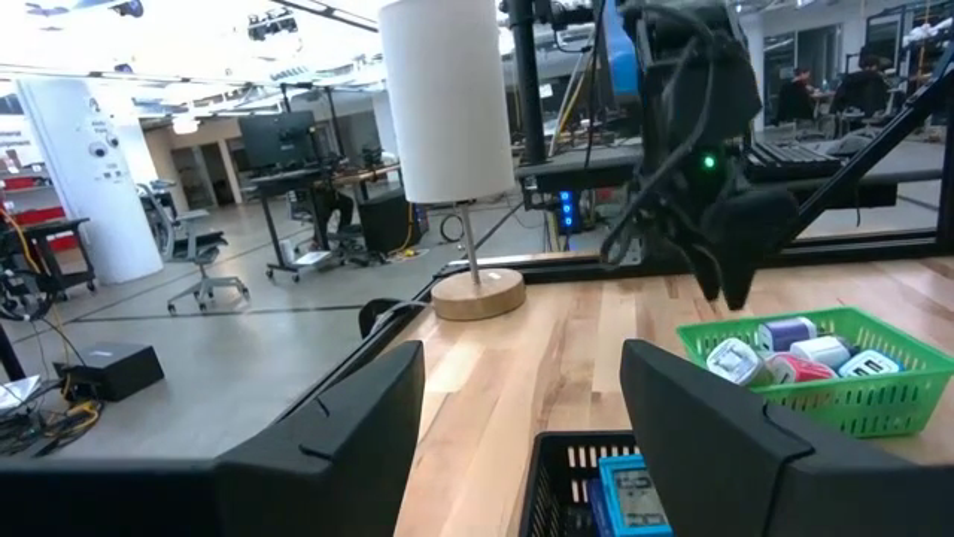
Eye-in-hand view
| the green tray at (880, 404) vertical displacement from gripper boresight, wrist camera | Down 13.7 cm |
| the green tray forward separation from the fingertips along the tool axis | 17.5 cm |
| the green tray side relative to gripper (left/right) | Right |
